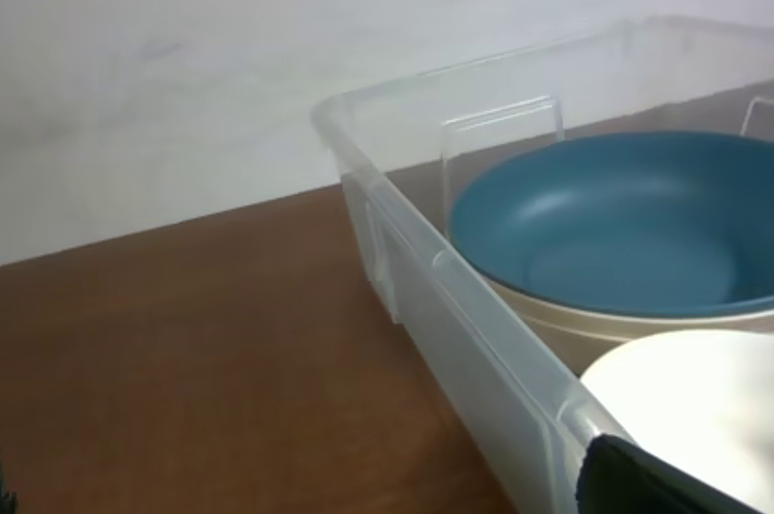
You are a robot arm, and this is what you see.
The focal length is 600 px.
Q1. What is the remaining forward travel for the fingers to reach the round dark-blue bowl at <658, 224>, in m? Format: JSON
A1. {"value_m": 0.288}

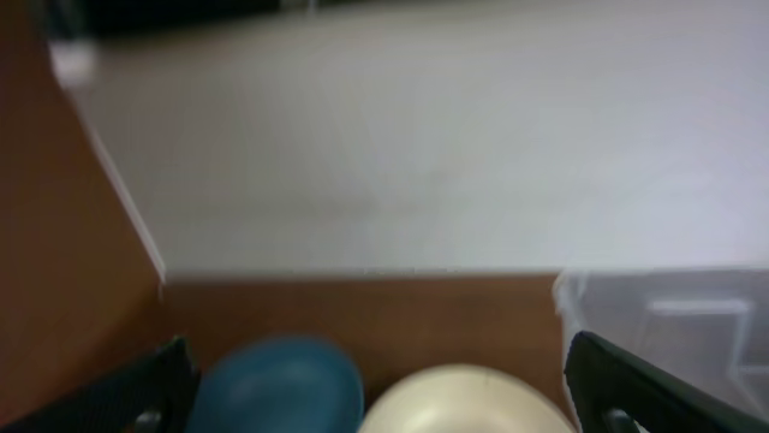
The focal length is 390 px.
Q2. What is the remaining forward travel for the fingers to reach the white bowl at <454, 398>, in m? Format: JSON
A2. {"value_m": 0.219}

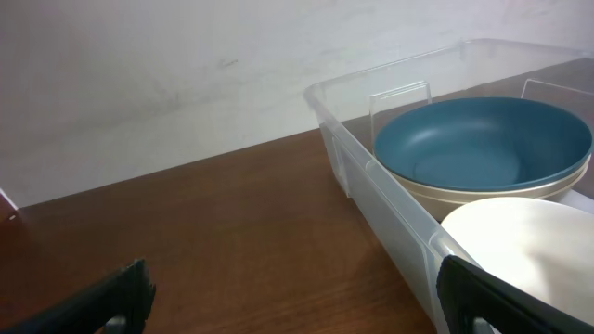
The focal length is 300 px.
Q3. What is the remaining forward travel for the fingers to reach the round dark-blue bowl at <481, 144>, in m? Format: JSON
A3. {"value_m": 0.288}

